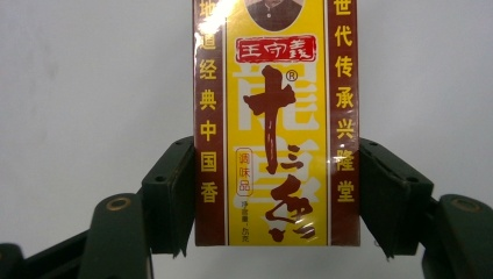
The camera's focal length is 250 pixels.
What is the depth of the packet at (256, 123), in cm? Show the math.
Real size ~ 5.2 cm
Opposite edges: (194, 123), (358, 123)
Size in pixels = 358 - 194 = 164 px
Distance = focal length * real size / size in pixels = 250 * 5.2 / 164 = 7.9 cm
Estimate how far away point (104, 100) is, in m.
0.188
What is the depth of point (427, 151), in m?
0.135
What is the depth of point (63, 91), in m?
0.198
